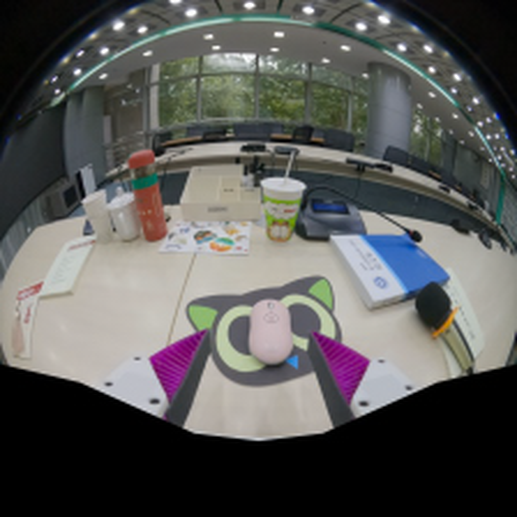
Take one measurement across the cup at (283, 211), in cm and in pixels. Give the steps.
Actual size ~ 13.6 cm
Edge pixels: (283, 178), (283, 241)
Size in pixels = 241 - 178 = 63 px
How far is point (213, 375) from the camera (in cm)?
22.5
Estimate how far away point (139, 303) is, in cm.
30.6
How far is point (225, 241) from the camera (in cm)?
46.1
